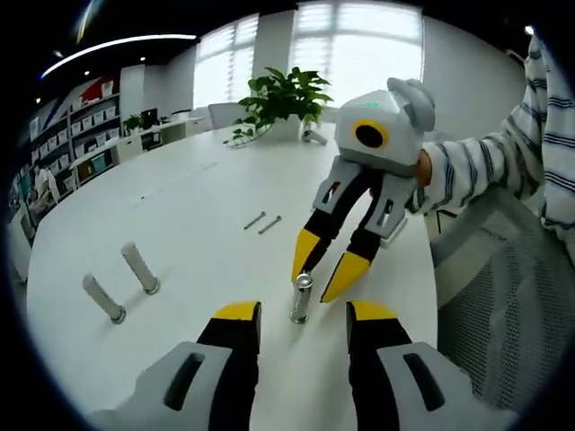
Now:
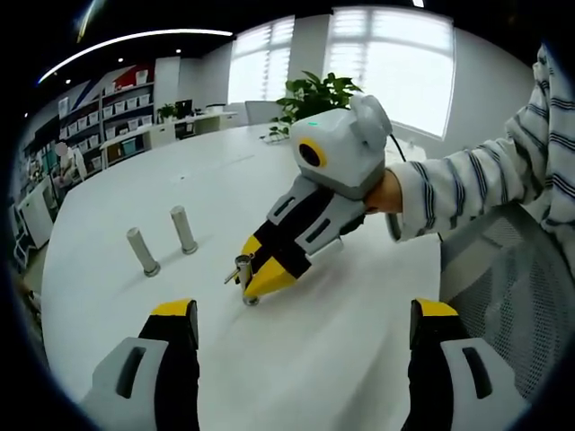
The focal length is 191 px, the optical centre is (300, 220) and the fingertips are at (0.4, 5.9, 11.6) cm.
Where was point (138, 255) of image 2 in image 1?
[99, 303]
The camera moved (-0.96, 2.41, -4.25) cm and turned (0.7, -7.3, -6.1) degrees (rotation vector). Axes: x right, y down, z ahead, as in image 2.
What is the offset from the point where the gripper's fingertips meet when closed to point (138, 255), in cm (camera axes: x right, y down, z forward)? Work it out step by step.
In image 1: (99, 303)
Lens distortion: too large to triangulate
Depth ≈ 16.4 cm
Right of the camera ≈ -19.4 cm
Down from the camera ≈ 4.2 cm
From the fingertips = (right, down, depth) - fingertips = (-19.4, 4.2, 16.4) - (0.4, 5.9, 11.6) = (-19.8, -1.7, 4.8) cm
Between the fingers? no
